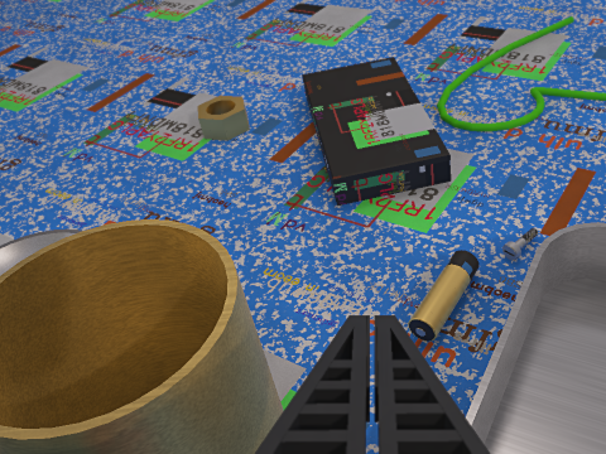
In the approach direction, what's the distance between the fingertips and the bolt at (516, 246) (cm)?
15.7 cm
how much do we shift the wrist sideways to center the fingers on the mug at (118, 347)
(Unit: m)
left by 0.102 m
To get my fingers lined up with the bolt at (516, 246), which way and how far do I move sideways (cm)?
right by 7.3 cm
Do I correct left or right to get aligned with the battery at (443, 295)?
right
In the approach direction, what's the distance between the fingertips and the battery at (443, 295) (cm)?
12.4 cm
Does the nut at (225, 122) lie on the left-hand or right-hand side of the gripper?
left
